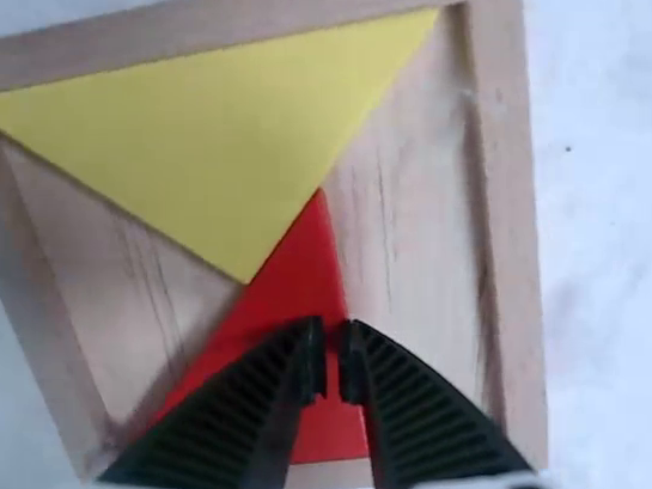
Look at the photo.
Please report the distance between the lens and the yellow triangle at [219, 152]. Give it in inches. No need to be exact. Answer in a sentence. Relative to the camera, the yellow triangle at [219, 152] sits at a depth of 5 in.
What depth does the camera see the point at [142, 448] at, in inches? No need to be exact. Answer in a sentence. Along the camera's viewing axis, the point at [142, 448] is 3 in out.
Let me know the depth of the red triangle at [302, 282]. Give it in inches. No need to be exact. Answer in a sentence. The distance between the lens and the red triangle at [302, 282] is 5 in.
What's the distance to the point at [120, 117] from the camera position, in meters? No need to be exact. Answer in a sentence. Looking through the camera, the point at [120, 117] is about 0.12 m away.
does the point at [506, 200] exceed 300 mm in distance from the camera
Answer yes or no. No
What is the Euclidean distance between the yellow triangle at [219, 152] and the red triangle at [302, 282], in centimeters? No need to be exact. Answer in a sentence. The 3D distance between the yellow triangle at [219, 152] and the red triangle at [302, 282] comes to 4 cm.
